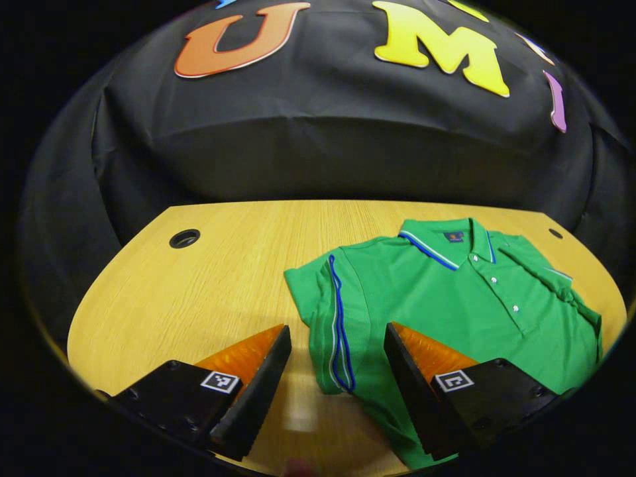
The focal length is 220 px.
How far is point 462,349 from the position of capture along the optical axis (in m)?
0.119

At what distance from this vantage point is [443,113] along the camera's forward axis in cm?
27.4

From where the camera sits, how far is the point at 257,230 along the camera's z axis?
288 millimetres

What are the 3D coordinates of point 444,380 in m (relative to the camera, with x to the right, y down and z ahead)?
(0.049, 0.066, 0.055)

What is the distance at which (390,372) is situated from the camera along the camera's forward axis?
0.113 metres

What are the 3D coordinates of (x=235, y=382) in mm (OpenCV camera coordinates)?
(-37, 68, 65)

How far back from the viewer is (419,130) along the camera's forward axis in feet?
0.992

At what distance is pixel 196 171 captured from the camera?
0.349 meters

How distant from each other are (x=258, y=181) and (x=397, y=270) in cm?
30.0

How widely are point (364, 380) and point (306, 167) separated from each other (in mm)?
355

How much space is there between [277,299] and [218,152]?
1.038 feet

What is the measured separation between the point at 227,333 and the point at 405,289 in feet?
0.549

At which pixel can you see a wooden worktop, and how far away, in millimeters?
(184,299), 176 millimeters

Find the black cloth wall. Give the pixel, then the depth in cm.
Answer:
[342, 146], 33.0 cm

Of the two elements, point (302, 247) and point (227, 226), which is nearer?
point (302, 247)

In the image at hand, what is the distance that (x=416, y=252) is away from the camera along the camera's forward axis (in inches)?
9.21

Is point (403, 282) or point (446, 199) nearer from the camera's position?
point (403, 282)

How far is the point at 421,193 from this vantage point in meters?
0.383

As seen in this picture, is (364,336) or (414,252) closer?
(364,336)
